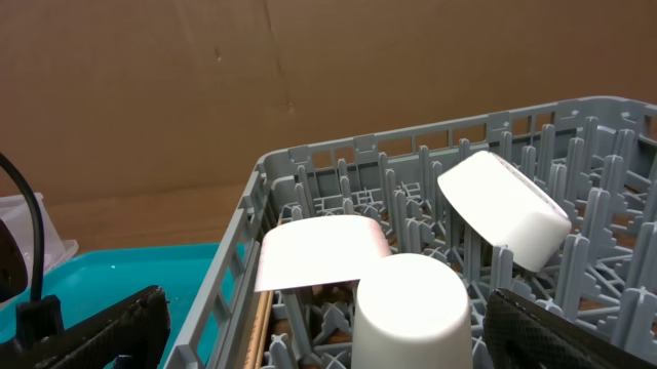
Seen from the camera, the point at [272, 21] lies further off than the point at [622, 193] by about 5.5 in.
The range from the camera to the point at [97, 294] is 16.1 in.
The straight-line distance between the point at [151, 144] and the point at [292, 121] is 11.3 in.
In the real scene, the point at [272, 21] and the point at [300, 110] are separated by 5.8 in, point to point.
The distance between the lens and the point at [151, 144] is 25.4 in.
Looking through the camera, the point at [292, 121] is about 23.4 in away.
